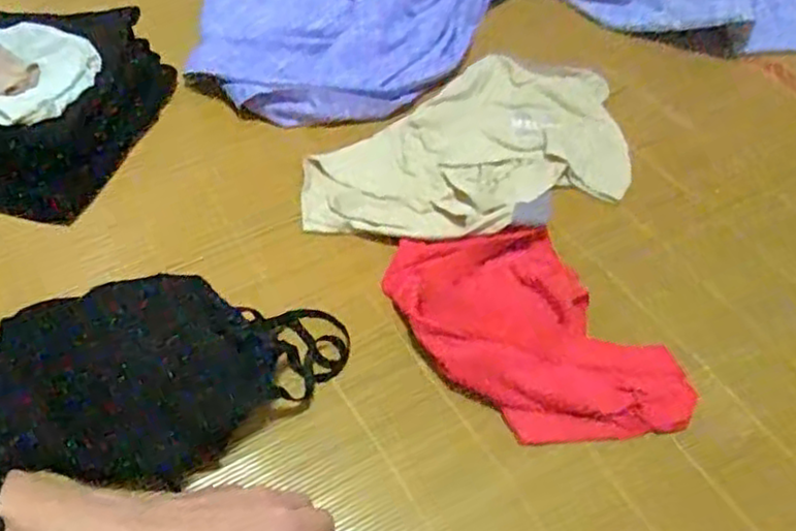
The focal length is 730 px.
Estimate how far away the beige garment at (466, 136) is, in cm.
67.6
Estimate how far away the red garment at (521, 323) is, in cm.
56.6
